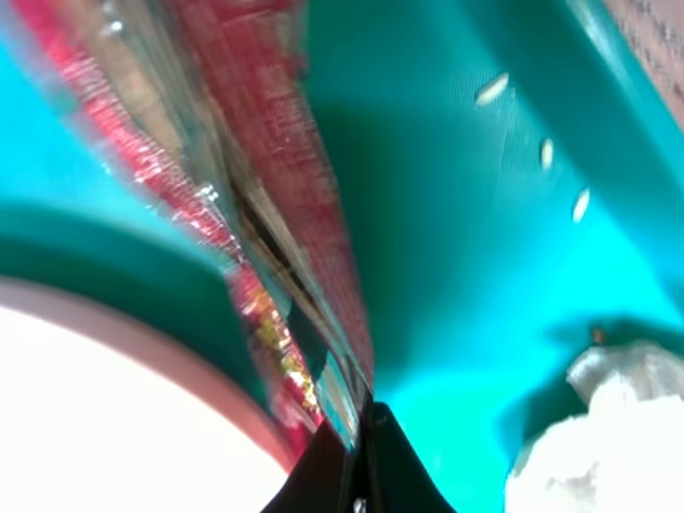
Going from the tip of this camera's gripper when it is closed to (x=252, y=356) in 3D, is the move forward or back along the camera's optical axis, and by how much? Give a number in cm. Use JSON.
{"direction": "forward", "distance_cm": 2.2}

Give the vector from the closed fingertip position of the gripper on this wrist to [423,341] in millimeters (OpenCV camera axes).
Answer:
(19, -11, 29)

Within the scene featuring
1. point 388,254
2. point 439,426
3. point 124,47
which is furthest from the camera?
point 439,426

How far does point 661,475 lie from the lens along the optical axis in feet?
0.331

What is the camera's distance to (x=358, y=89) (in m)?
0.094

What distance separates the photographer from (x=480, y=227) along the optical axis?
0.106m

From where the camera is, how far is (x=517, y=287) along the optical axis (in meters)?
0.113

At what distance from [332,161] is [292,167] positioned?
0.014 m

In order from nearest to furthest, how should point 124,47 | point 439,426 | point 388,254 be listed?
point 124,47, point 388,254, point 439,426

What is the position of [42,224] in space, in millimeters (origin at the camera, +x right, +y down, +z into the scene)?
(-73, -8, 115)

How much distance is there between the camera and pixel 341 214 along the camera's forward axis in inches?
4.18

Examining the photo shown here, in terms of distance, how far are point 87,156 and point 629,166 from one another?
11.4 centimetres

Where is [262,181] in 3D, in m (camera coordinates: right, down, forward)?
(-0.015, -0.014, 0.089)

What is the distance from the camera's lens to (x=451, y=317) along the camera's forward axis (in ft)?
0.391

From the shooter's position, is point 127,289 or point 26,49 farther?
point 127,289

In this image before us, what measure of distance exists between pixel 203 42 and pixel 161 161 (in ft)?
0.079

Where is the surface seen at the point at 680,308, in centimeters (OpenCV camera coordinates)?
(8.4, 1.3, 11.0)

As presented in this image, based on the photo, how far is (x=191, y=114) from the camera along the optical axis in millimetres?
84

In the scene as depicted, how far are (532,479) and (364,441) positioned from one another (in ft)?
0.204

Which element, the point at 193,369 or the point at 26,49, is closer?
the point at 26,49

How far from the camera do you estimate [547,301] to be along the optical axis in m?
0.114

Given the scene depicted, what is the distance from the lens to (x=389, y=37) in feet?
0.291

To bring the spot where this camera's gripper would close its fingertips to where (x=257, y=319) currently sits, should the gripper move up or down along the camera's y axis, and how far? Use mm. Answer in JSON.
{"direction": "up", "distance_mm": 19}

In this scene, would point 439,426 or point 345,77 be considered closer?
point 345,77

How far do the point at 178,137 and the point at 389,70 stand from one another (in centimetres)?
4.3

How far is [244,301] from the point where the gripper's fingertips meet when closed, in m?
0.039

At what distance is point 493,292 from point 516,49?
0.057 metres
